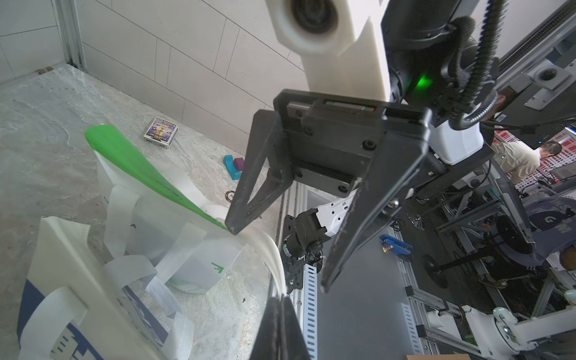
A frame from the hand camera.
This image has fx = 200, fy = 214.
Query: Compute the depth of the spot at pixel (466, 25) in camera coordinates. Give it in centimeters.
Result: Roughly 16 centimetres
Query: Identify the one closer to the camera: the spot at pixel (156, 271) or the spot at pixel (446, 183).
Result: The spot at pixel (156, 271)
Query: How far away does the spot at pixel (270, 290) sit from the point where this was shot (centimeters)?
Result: Roughly 48 centimetres
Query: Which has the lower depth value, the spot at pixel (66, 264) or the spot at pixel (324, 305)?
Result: The spot at pixel (66, 264)
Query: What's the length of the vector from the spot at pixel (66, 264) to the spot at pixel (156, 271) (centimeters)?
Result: Roughly 13 centimetres
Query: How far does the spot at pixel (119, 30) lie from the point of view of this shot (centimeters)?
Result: Roughly 54 centimetres
